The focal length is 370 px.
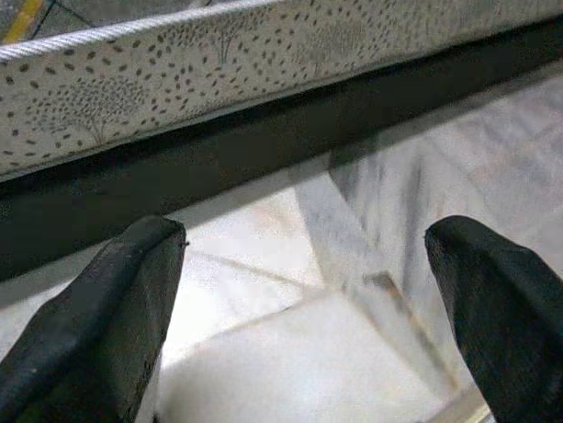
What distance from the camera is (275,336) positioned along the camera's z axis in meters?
0.579

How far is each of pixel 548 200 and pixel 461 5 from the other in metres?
0.522

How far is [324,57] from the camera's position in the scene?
1.545ft

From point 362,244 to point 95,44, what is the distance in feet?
1.730

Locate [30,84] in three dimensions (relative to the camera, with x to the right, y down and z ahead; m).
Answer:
(-0.204, -0.103, 0.300)

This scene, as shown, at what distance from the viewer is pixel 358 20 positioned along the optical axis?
44.2 cm

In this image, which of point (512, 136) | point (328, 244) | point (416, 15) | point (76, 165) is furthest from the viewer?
point (512, 136)

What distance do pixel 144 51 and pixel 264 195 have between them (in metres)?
0.385

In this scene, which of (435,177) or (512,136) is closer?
(435,177)

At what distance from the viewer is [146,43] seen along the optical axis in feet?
1.061

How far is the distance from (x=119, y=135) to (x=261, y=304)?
33.2 cm

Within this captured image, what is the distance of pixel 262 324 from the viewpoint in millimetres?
583

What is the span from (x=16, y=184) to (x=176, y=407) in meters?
0.352

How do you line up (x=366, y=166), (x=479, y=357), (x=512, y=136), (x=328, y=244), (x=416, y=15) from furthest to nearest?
(x=512, y=136)
(x=366, y=166)
(x=328, y=244)
(x=416, y=15)
(x=479, y=357)

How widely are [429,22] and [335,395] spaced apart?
0.561m

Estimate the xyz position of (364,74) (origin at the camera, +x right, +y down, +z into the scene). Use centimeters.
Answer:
(12.7, -21.1, 57.3)

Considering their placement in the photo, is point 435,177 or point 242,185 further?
point 435,177

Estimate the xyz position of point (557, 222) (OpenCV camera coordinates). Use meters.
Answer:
(0.596, 0.025, 0.812)

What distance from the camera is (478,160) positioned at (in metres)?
0.842

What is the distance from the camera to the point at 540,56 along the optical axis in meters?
0.931

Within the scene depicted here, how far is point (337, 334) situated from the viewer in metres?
0.603

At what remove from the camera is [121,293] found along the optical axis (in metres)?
0.062

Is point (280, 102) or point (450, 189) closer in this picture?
point (280, 102)
